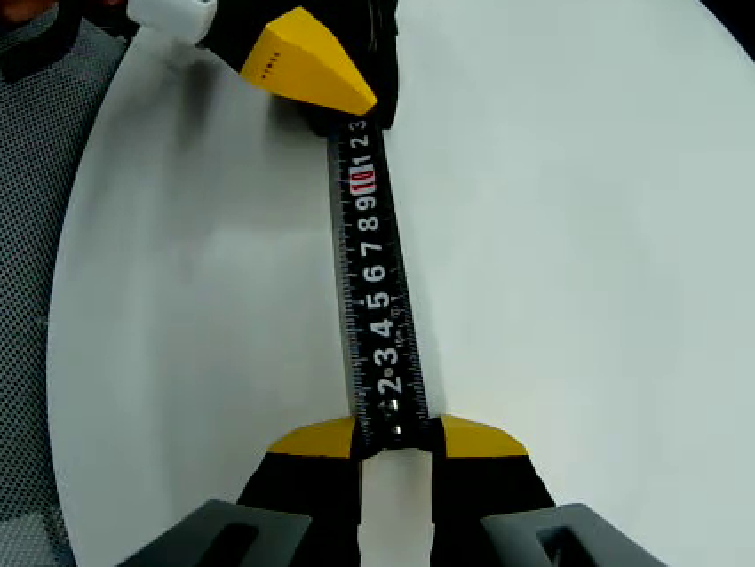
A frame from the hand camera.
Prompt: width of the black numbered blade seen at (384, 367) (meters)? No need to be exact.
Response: Somewhere near 0.02 meters.

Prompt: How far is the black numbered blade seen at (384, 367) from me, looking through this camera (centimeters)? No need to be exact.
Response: Roughly 11 centimeters.

